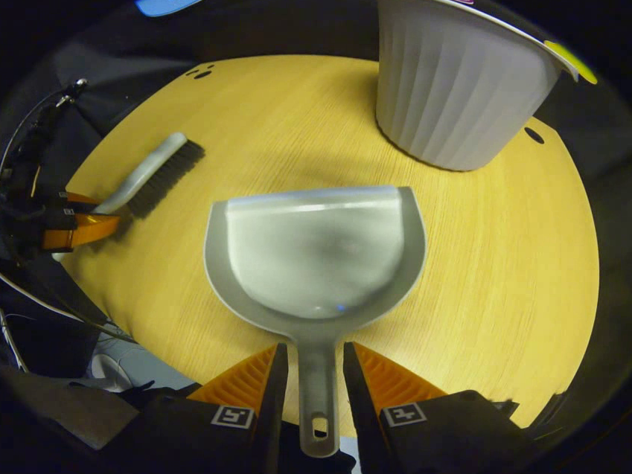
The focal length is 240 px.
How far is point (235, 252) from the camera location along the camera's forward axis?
0.700ft

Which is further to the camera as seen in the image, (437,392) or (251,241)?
(251,241)

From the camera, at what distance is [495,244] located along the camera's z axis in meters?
0.202

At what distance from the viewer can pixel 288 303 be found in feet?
0.642

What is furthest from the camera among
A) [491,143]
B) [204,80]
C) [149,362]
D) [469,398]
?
[149,362]

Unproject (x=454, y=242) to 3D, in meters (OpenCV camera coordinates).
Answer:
(0.137, 0.005, 0.206)

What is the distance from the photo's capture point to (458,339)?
0.169 meters

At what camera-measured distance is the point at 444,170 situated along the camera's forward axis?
24.2 cm

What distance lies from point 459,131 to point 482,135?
0.024 meters

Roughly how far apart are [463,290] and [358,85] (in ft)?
1.277

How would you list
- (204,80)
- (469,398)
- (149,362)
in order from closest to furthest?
(469,398), (204,80), (149,362)

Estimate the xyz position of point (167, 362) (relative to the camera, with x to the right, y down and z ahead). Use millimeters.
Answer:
(-152, 144, 177)

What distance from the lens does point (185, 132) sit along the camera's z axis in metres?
0.312

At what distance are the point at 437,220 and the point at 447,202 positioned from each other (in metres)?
0.031

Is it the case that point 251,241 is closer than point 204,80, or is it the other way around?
point 251,241

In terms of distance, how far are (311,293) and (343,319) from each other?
3.8 centimetres

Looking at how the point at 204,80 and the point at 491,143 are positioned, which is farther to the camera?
the point at 204,80

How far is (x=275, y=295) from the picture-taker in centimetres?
19.9

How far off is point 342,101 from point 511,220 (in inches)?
11.85

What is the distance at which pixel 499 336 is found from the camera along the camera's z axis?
0.164 meters

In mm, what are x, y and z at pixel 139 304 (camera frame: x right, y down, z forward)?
(-198, 84, 203)

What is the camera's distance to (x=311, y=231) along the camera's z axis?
0.216 m

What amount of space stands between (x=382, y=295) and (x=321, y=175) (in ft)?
0.498
